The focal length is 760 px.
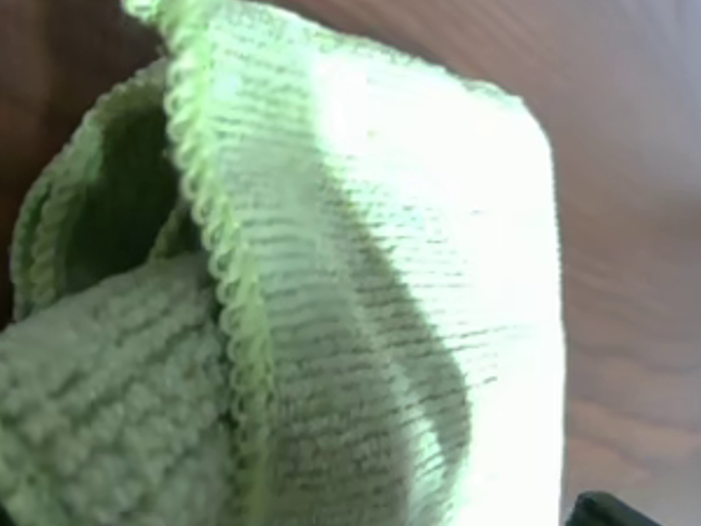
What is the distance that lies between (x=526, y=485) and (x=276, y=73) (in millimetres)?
102

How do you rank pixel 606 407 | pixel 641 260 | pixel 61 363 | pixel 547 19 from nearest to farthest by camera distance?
pixel 61 363
pixel 547 19
pixel 606 407
pixel 641 260

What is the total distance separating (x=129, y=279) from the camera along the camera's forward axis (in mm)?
77

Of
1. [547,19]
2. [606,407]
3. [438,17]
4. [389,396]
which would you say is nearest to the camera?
[389,396]

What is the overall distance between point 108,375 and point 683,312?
433mm

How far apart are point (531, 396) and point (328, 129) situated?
8.4 cm

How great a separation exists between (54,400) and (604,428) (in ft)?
0.968

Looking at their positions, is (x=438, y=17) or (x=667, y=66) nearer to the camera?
(x=438, y=17)

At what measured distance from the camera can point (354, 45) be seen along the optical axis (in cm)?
10.9

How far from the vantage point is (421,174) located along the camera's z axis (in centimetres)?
12.2

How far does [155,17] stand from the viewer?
8.0 cm

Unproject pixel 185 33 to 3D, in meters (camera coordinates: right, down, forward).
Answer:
(-0.018, -0.024, 0.079)

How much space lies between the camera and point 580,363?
300mm

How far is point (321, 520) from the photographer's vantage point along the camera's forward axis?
0.086m

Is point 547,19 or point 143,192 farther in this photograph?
point 547,19

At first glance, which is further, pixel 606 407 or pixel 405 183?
pixel 606 407

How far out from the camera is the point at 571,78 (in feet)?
1.012

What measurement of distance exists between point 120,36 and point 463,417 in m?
0.083

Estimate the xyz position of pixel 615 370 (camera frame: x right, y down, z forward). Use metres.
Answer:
(0.109, 0.045, 0.336)

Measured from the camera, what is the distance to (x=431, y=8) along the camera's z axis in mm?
214

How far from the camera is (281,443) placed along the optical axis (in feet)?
0.263

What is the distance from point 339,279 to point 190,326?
2.5 cm

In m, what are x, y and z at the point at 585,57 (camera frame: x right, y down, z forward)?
(0.094, -0.084, 0.323)
